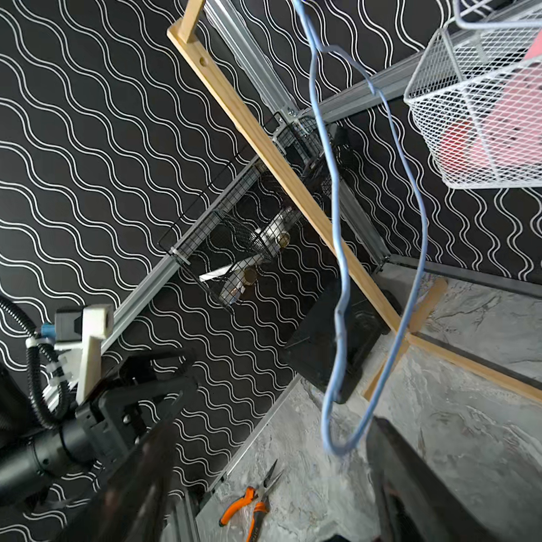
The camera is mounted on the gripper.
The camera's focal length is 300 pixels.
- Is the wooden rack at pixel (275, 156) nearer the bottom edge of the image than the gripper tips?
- no
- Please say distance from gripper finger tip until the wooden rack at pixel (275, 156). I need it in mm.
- 382 mm
